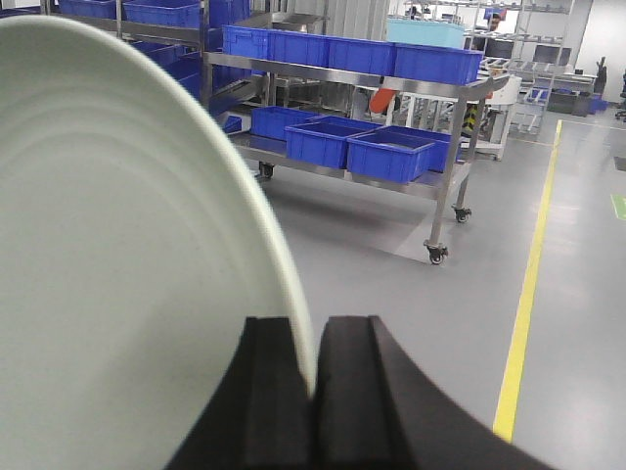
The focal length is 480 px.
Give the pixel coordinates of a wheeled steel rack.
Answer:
(447, 187)

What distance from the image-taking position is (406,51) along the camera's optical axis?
2068 mm

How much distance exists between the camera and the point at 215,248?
0.461ft

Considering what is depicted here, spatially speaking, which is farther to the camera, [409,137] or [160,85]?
[409,137]

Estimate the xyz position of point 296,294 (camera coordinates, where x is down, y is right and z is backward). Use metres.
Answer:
(0.016, -0.003, -0.104)

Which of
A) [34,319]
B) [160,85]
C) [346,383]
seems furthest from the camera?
[34,319]

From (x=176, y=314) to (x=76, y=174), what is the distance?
0.056 metres

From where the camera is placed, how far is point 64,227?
163 mm

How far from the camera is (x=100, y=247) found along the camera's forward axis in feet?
0.524

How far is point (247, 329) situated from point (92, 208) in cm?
8.5

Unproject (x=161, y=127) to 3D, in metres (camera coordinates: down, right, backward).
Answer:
(-0.026, -0.042, -0.138)

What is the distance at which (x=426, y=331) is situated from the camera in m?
1.899

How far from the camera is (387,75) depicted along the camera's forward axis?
2.118m

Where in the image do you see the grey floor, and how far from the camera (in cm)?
(391,284), 219.6 cm

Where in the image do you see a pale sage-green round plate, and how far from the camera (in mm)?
(118, 246), 157 mm

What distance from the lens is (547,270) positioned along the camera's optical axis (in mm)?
2505

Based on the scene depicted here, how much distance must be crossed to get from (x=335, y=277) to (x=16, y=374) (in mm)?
2053

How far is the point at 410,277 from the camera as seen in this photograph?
2258mm

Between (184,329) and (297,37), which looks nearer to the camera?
(184,329)

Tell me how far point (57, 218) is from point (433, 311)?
1.996 meters
